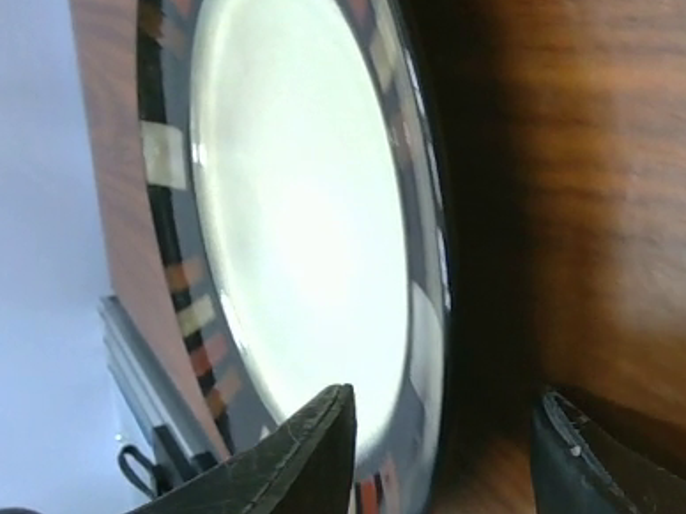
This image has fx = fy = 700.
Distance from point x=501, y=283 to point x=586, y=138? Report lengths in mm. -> approx. 41 mm
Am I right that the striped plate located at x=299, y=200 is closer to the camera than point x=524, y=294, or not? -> no
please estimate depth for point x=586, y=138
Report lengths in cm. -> approx. 12.5 cm
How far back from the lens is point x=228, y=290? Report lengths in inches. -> approx. 11.6 in
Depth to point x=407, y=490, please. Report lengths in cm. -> approx. 16.3 cm
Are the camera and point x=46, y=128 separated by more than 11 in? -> yes
